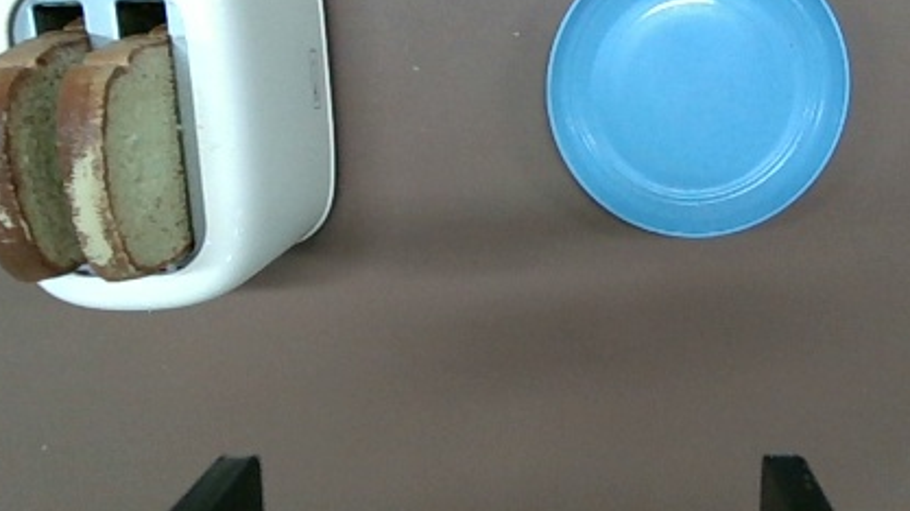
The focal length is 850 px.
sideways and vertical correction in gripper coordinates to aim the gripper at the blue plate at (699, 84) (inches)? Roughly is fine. Right 4 inches; up 3 inches.
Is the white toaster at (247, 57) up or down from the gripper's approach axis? Up.
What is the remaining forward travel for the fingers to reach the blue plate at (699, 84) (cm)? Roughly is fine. Approx. 41 centimeters.
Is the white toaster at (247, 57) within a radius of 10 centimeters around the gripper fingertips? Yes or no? No.
